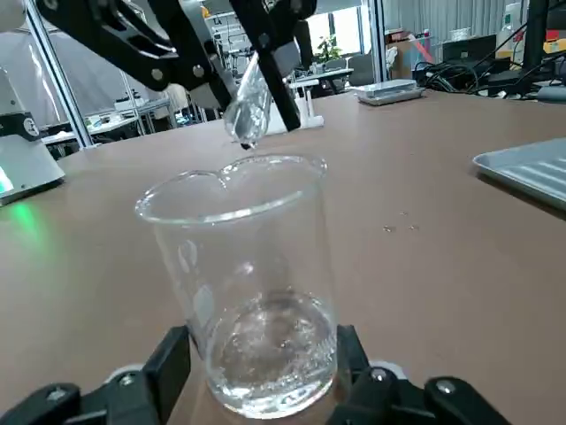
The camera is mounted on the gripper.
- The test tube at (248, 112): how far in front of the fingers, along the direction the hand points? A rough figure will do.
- About 100 mm.
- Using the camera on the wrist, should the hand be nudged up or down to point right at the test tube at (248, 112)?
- Up.
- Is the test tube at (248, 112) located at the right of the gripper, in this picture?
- Nope.
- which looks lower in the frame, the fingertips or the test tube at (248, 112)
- The fingertips.
